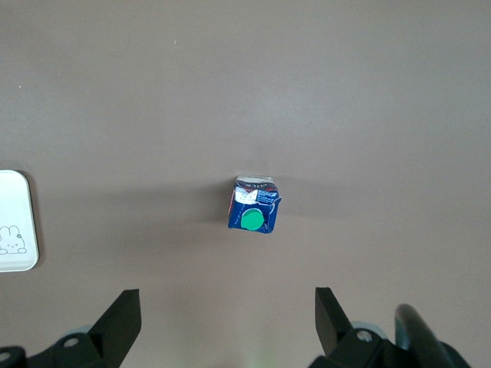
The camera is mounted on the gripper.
1. The blue milk carton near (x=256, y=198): how far in front of the fingers, along the direction the hand points? Measure in centimetres. Return JSON.
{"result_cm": 27.2}
2. I need to center on the blue milk carton. Shift left or right? Return JSON.
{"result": "right"}
3. Along the gripper frame's vertical axis, how far is the blue milk carton from where the gripper points? Measure in centimetres. Return JSON. Count down as positive.
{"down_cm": -0.8}
